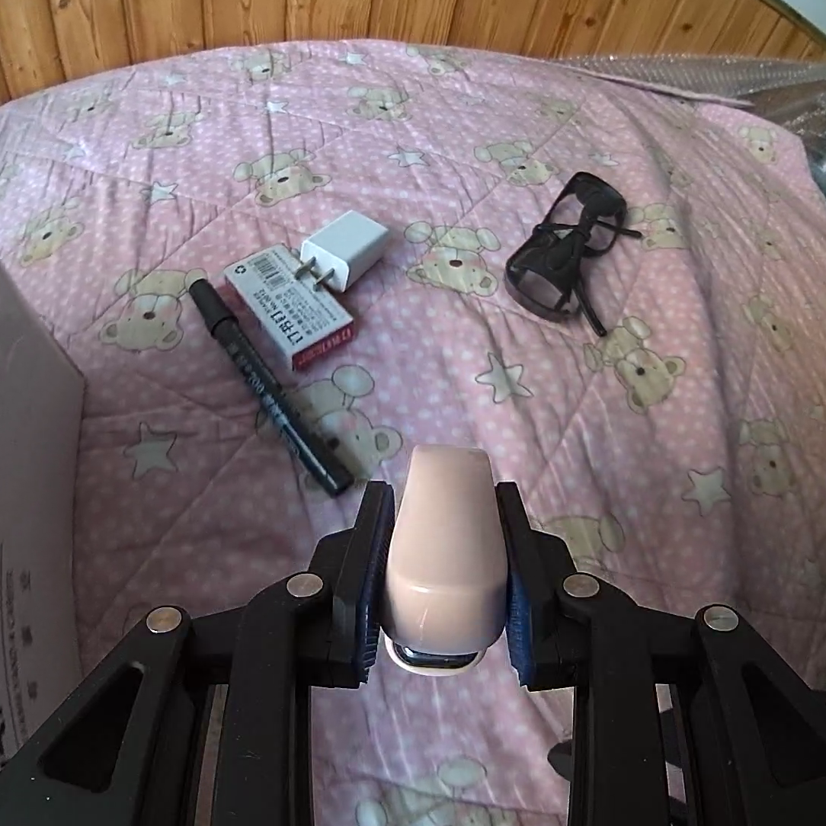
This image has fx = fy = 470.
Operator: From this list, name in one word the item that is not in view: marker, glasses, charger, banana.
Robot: Banana
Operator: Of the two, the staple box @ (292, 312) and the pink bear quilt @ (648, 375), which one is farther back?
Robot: the pink bear quilt
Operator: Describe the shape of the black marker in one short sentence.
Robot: The black marker is a long, thin cylinder.
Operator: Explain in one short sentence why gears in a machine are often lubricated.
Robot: Lubrication reduces friction and wear between the gear teeth.
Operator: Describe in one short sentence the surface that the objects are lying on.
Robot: The objects are lying on a pink quilted fabric with teddy bears, stars and white dots.
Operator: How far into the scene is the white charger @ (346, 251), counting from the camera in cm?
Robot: 22.9cm
